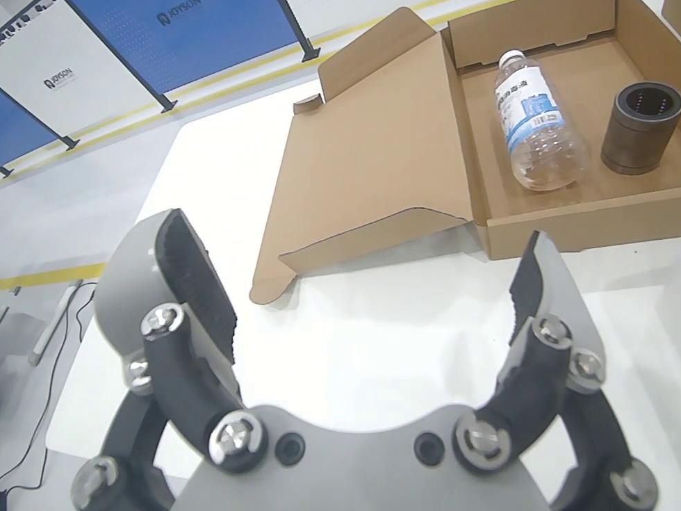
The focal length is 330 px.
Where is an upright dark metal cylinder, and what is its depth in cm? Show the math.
Location: (638, 128)
Edge pixels: (630, 174), (655, 82)
Size in the image = √((655 - 630)² + (174 - 82)²) = 95 px
Actual size ≈ 8.3 cm
Depth = focal length · actual size / size in the image = 330 · 8.3 / 95 = 28.8 cm
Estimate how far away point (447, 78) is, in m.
0.383
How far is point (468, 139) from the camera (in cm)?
36.6
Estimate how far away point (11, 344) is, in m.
1.942
